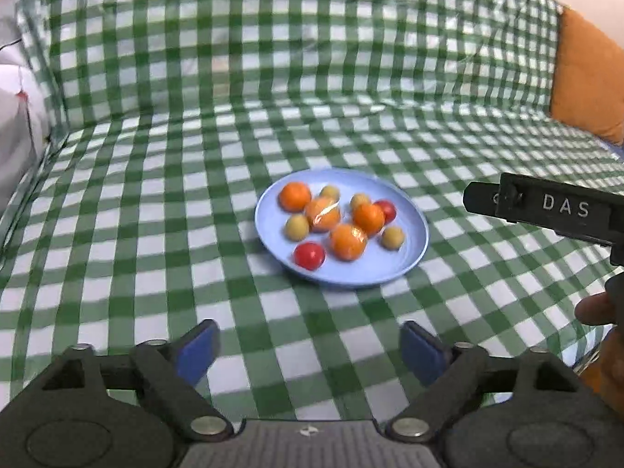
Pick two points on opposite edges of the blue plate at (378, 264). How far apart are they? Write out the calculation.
Physical span ≈ 19.8 cm
Edge pixels: (255, 209), (427, 246)
Span in the image = √((427 - 255)² + (246 - 209)²) = 176 px
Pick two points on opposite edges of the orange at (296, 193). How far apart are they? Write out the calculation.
Physical span ≈ 3.9 cm
Edge pixels: (284, 209), (304, 184)
Span in the image = √((304 - 284)² + (209 - 184)²) = 32 px
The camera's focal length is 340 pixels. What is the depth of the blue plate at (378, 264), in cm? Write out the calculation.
Depth = focal length · physical span / span in the image = 340 · 19.8 / 176 = 38.2 cm
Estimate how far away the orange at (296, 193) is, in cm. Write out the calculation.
Depth = focal length · physical span / span in the image = 340 · 3.9 / 32 = 41.4 cm
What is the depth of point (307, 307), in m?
0.319
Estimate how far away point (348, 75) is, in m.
0.688
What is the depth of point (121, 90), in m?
0.537
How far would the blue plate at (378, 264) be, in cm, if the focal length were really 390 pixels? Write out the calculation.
Depth = focal length · physical span / span in the image = 390 · 19.8 / 176 = 43.9 cm
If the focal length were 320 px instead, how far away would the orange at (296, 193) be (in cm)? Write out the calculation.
Depth = focal length · physical span / span in the image = 320 · 3.9 / 32 = 39.0 cm
